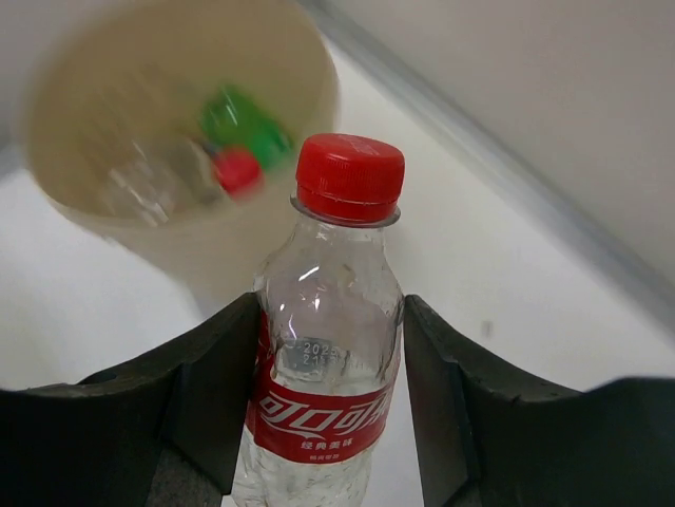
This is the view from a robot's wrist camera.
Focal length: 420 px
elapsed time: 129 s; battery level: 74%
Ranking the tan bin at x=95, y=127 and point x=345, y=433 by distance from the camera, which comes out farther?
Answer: tan bin at x=95, y=127
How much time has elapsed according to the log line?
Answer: The elapsed time is 129 s.
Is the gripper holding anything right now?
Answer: Yes, it is holding a clear plastic bottle with a red cap between its two black fingers.
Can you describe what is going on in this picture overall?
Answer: Two black gripper fingers hold a clear plastic bottle with a red cap and a red label over a pale surface. Behind it is a blurry beige bin with a few items inside, including something green and something red. A grey strip runs diagonally across the background.
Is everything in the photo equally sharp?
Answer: No, the object in the foreground is fairly sharp while the background is blurred.
